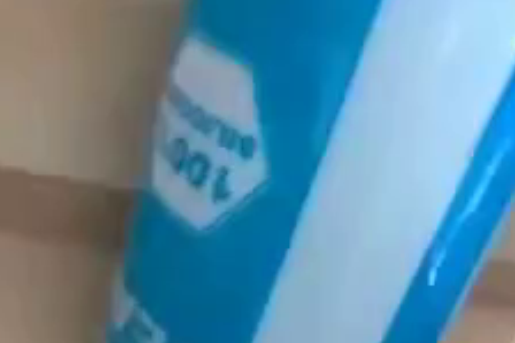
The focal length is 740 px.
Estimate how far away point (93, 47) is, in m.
0.112
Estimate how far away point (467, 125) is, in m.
0.074
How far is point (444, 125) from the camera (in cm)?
7.4
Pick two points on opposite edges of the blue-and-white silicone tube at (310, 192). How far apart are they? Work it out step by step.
True size ≈ 4.3 cm
Edges: (156, 108), (471, 280)
Size in the image = √((471 - 156)² + (280 - 108)²) = 359 px
